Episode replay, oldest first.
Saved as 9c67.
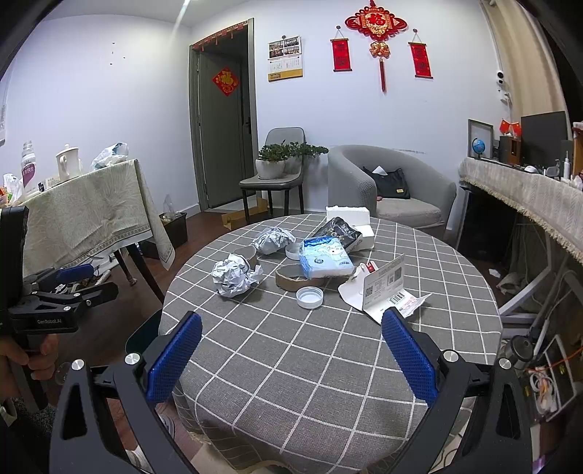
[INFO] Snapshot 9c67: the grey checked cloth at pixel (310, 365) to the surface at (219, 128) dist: 2806 mm
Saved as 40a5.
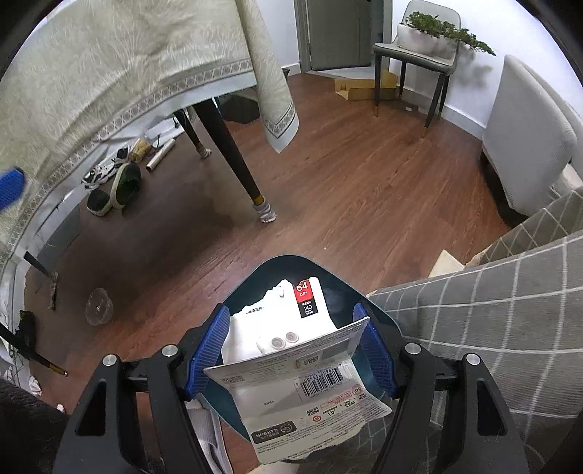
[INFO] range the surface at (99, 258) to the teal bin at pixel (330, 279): 984 mm
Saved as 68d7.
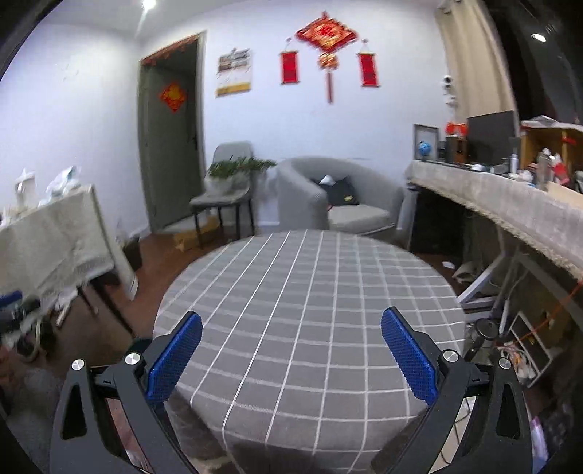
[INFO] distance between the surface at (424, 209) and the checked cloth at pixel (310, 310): 1517 mm
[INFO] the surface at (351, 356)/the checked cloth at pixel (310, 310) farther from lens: the checked cloth at pixel (310, 310)
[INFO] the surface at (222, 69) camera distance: 1447 mm
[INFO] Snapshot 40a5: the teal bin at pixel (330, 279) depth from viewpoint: 293 mm
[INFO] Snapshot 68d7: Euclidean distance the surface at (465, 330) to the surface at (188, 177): 3019 mm
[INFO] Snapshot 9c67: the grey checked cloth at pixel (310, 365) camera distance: 178 mm
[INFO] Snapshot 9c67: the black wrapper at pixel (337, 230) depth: 338 mm
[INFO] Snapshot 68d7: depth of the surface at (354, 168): 1532 mm
